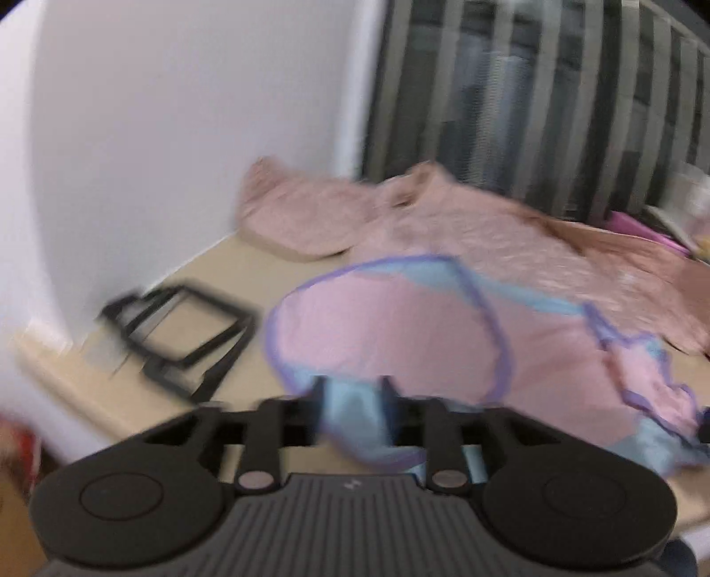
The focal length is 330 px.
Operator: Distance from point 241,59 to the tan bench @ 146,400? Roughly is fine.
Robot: 41 cm
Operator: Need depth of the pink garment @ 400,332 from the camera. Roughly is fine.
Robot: 31 cm
